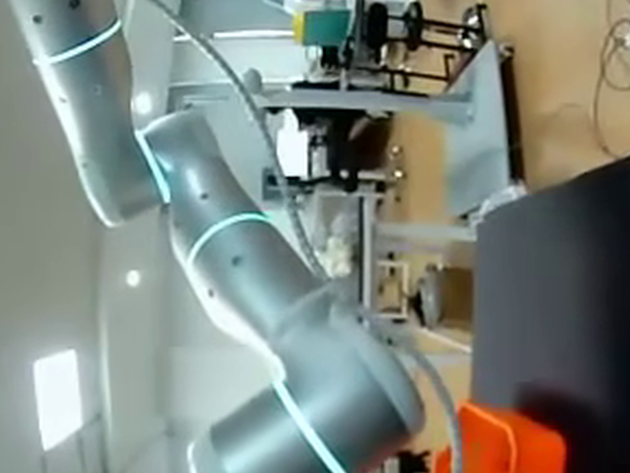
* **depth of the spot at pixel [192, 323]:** 4.98 meters
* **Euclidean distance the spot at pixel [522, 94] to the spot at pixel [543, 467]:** 1.94 meters
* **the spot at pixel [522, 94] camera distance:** 1.91 meters
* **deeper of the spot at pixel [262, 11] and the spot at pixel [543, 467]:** the spot at pixel [262, 11]
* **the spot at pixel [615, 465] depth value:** 0.28 meters
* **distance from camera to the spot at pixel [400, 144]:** 4.06 meters
